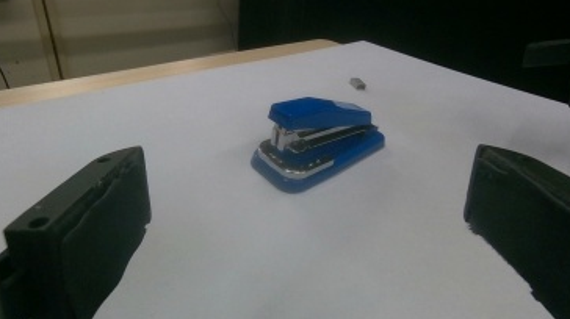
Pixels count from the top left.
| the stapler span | 0.11 m |
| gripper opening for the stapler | 0.07 m |
